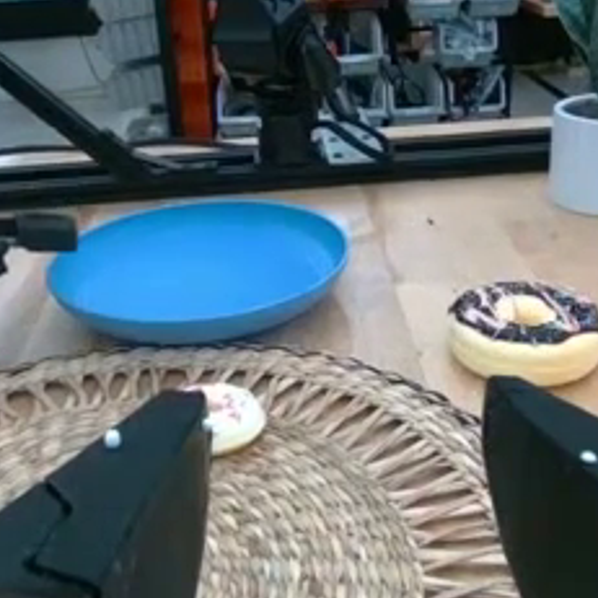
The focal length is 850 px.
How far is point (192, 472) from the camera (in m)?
0.088
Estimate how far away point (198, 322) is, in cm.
46.4
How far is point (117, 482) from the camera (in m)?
0.074
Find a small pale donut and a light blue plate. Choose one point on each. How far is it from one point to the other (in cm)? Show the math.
Small pale donut: pixel (526, 330), depth ~ 42.4 cm
Light blue plate: pixel (198, 273), depth ~ 58.4 cm
Difference in the image plane ~ 18.2 cm
Depth difference = 58.4 - 42.4 = 16.0 cm
Total distance = sqrt(difference in the image plane**2 + depth difference**2) = sqrt(18.2**2 + 16.0**2) = 24.2 cm
